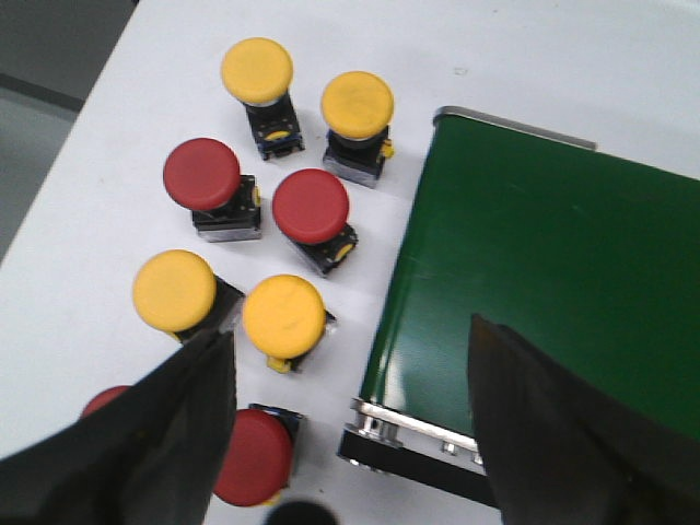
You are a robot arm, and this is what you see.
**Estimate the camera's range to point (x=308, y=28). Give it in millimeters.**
380 mm

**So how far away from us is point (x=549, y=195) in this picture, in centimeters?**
26.6 cm

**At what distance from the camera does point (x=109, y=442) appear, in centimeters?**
7.1 cm

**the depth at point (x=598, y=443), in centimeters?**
7.1 cm

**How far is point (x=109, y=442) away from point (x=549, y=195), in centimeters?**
23.9 cm

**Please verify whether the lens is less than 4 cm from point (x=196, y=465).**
no

